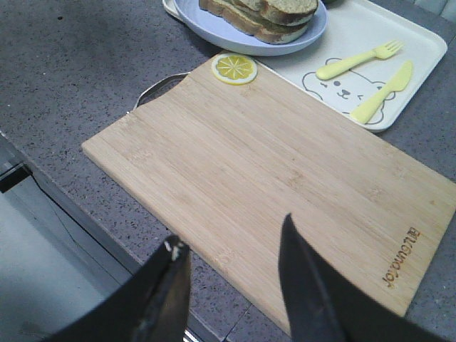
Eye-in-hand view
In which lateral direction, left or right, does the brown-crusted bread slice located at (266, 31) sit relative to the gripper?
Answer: right
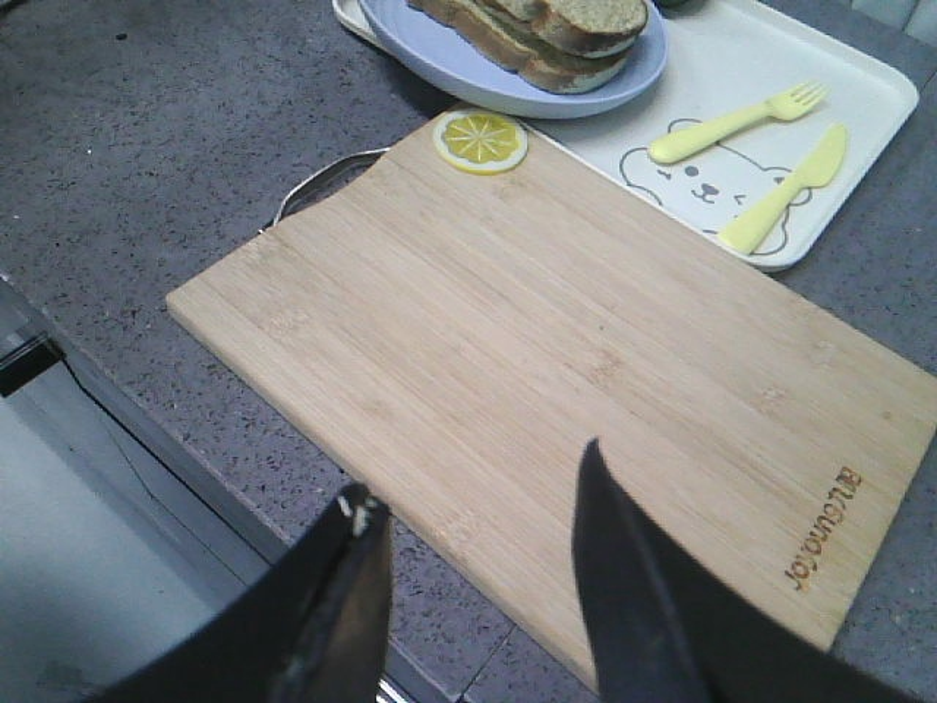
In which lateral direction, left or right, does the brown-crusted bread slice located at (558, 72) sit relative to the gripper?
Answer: right
